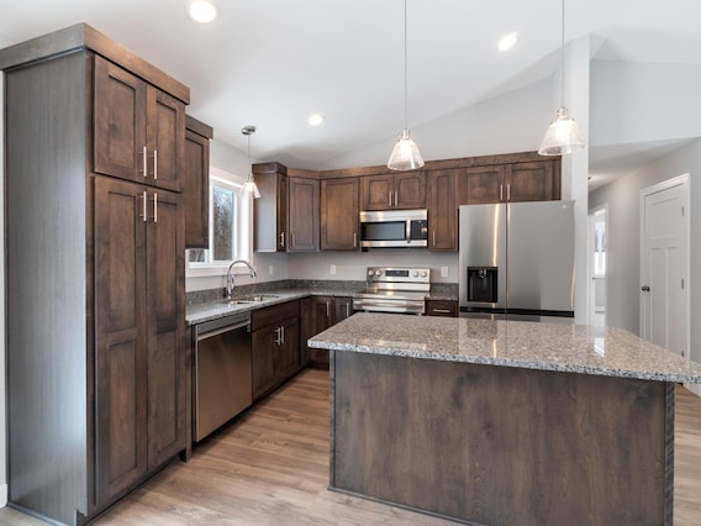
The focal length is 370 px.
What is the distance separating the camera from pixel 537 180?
11.7 ft

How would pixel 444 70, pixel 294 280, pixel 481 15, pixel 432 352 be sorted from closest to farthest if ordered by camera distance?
pixel 432 352 < pixel 481 15 < pixel 444 70 < pixel 294 280

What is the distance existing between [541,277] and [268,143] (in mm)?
2909

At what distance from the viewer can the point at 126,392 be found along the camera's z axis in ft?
6.01

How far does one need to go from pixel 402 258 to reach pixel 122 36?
3.28 m

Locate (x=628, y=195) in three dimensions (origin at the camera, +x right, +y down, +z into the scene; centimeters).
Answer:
(360, -87, 483)

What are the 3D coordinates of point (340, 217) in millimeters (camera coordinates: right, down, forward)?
(-123, -520, 4213)

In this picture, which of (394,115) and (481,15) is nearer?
(481,15)

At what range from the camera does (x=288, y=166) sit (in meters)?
4.54

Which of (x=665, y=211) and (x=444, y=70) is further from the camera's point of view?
(x=665, y=211)

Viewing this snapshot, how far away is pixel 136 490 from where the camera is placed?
6.52 feet

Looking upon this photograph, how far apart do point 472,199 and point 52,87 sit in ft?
11.0

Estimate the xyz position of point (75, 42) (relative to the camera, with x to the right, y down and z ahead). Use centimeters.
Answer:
(-121, -97, 159)

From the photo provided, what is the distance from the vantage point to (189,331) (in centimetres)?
227

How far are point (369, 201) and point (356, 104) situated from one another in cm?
107

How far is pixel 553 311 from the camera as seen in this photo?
3122 mm

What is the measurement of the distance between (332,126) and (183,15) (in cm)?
195

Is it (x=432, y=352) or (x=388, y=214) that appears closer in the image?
(x=432, y=352)

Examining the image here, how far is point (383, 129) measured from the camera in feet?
13.7

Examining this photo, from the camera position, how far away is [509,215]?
323cm

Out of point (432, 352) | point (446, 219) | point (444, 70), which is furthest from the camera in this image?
point (446, 219)

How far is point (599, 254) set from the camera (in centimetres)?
759

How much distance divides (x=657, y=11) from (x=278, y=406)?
438 cm
